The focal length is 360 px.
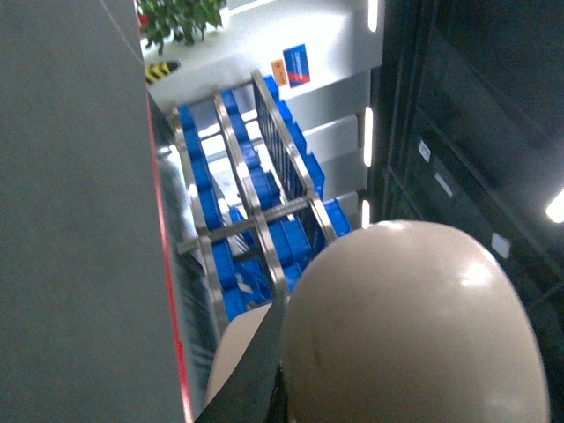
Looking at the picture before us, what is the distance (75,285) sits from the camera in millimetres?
452

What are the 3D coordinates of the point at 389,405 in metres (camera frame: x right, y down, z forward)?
(0.019, 0.036, 0.068)

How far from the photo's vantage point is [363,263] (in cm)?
8.1

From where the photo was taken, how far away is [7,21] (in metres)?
0.497

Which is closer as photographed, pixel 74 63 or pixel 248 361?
pixel 248 361

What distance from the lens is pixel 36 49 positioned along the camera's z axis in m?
0.550

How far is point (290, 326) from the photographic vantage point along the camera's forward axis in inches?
3.30

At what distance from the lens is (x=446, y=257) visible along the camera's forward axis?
0.259 ft

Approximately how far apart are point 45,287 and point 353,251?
0.432m

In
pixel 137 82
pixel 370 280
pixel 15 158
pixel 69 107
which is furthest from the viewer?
pixel 137 82

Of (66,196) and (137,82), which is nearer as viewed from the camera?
(66,196)

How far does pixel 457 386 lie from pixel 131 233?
0.709 meters

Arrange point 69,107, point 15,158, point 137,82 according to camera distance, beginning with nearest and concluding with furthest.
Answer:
point 15,158 < point 69,107 < point 137,82

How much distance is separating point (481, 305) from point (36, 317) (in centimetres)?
43.2

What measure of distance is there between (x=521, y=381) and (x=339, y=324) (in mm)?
37

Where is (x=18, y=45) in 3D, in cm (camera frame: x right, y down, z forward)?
(-38.9, -25.0, 50.3)

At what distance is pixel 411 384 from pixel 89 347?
47.8cm

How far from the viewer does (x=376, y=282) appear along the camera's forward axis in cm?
7.7

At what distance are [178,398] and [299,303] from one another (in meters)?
0.665

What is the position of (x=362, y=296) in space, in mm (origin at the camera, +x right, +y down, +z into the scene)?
(16, 17, 77)

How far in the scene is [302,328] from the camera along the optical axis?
0.081 meters

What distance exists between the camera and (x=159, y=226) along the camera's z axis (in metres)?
0.847

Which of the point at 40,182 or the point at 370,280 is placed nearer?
the point at 370,280
